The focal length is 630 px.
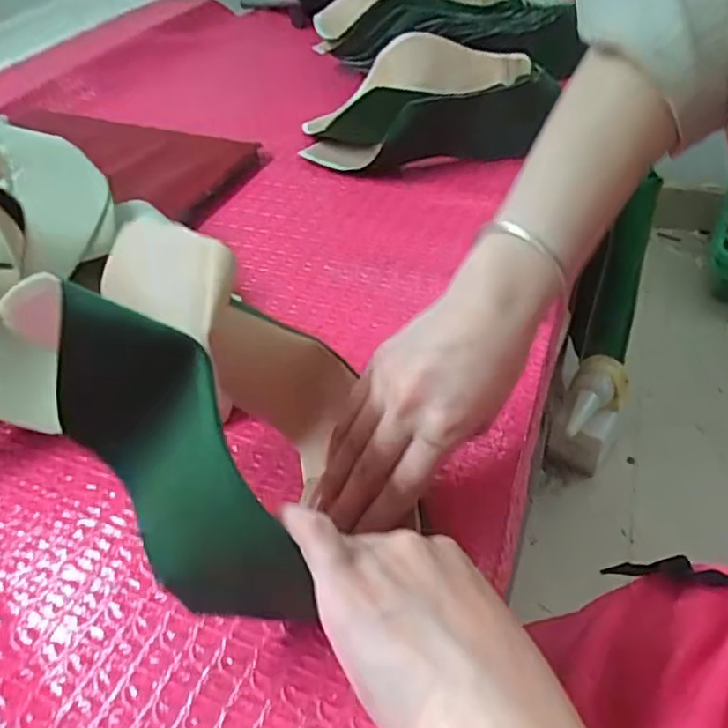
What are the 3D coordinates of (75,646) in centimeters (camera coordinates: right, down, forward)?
(-13.4, 13.1, 29.3)

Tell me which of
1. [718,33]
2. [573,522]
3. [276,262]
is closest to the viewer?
[718,33]

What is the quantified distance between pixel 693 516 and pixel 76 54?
135.1 cm

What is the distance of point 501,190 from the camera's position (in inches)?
22.98

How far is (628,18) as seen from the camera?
28.8cm

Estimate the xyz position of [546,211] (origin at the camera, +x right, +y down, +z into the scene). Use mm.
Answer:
(86, -72, 298)

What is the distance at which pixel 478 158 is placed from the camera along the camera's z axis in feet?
2.09

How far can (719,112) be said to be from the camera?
0.29m

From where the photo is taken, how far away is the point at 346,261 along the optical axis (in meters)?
0.51

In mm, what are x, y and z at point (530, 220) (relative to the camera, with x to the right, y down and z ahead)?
(79, -68, 299)

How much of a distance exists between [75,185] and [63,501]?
231 millimetres

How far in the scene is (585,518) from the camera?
126.2 centimetres

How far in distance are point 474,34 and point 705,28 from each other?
0.50m

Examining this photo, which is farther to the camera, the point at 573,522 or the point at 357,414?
the point at 573,522

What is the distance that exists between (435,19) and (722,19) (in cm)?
52.5

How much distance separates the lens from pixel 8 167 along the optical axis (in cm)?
43.2

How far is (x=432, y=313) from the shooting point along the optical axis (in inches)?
12.06

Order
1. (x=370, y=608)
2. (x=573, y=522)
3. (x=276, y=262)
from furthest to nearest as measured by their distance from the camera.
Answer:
(x=573, y=522)
(x=276, y=262)
(x=370, y=608)

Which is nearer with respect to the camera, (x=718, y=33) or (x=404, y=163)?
(x=718, y=33)

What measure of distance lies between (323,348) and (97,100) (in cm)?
75.1

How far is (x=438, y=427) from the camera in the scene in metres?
0.28

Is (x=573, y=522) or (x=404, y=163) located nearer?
(x=404, y=163)

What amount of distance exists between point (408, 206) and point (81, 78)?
570 millimetres
